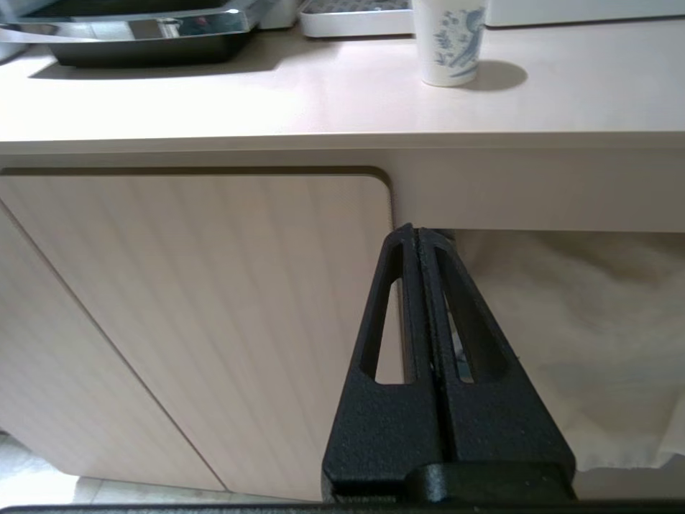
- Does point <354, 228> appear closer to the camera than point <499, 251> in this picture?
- Yes
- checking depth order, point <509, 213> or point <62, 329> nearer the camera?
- Point <509, 213>
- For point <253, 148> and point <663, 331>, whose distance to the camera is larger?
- Point <663, 331>
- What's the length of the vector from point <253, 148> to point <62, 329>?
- 0.447 meters
